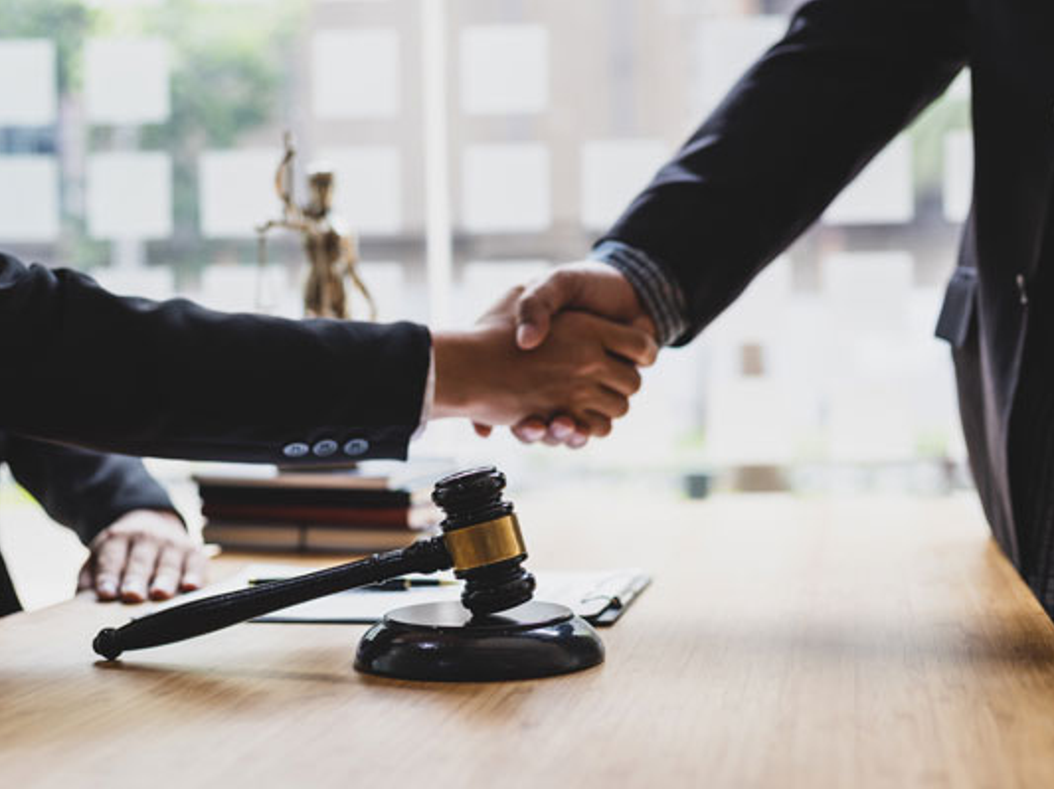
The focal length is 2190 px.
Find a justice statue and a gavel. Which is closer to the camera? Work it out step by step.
Justice statue: at (317, 240), depth: about 171.2 cm
Gavel: at (457, 550), depth: about 112.8 cm
Compare the depths: 112.8 < 171.2
Answer: gavel
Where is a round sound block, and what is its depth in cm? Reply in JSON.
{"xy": [477, 643], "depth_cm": 110.2}
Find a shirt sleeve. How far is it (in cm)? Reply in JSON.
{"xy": [649, 287], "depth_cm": 161.6}
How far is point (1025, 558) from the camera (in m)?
1.421
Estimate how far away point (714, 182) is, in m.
1.625
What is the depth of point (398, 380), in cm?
132.6
